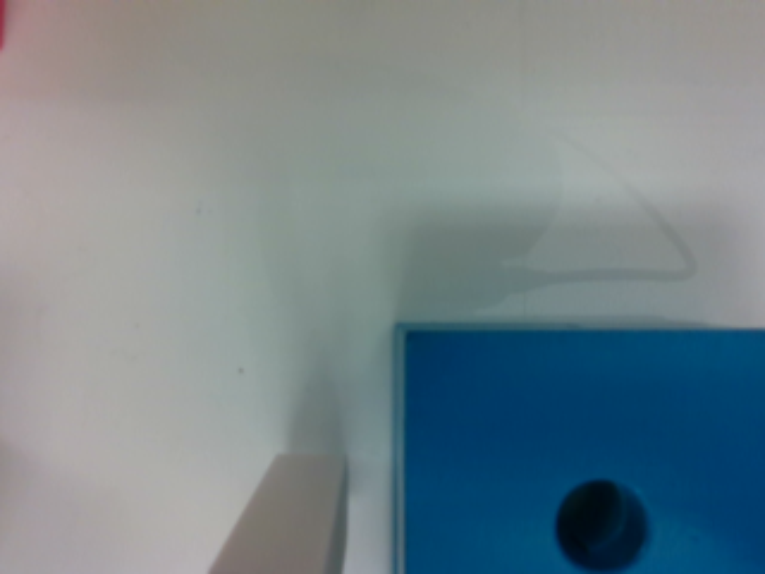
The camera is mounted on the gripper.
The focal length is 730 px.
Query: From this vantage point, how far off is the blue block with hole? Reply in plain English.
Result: The camera is 0.130 metres from the blue block with hole.
